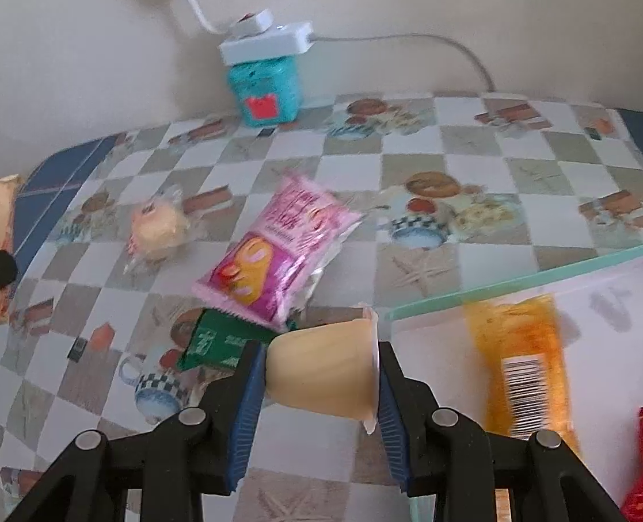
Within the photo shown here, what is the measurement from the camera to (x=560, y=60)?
1.152 feet

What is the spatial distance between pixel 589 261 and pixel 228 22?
1.602 feet

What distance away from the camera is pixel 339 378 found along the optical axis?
0.341 feet

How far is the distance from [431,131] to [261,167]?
19.8cm

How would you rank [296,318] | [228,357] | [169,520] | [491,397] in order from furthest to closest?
1. [296,318]
2. [228,357]
3. [491,397]
4. [169,520]

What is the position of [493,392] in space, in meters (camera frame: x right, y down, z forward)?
(0.096, 0.073, 0.171)

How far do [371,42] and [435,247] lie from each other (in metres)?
0.302

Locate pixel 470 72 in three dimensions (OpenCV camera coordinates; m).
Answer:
(0.206, -0.257, 0.405)

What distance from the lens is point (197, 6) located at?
348mm

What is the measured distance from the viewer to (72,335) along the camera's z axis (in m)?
0.279

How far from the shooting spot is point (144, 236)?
281mm

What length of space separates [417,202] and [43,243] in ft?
1.599

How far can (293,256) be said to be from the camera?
0.677 ft

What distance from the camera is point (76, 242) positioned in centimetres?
37.0

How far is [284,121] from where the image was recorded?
17.27 inches

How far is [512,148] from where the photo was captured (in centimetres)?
33.5

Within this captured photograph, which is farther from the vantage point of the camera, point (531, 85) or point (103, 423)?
point (531, 85)

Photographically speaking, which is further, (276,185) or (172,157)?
(172,157)

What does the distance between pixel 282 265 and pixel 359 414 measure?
4.45 inches

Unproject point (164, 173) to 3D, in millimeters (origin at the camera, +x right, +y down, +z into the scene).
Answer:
(-205, -115, 422)

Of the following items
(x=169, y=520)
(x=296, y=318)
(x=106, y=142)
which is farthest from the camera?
(x=106, y=142)

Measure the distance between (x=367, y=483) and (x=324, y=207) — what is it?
0.172 meters

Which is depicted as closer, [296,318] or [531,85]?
[296,318]
